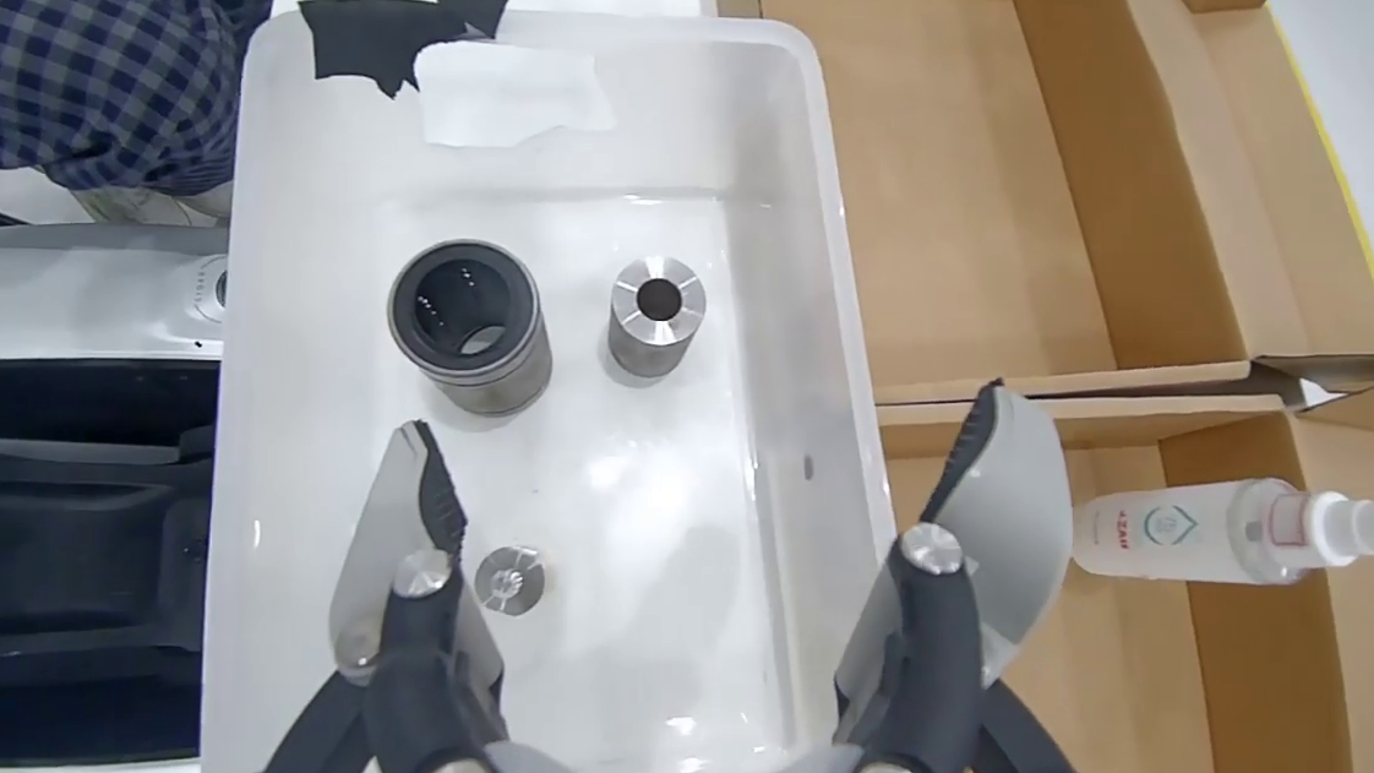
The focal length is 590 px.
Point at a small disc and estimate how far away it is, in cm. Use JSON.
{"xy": [510, 580], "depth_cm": 20.7}
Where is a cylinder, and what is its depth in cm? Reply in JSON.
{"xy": [658, 316], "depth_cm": 24.8}
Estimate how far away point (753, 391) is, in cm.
28.5
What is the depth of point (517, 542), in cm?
25.6
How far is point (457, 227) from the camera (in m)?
0.28
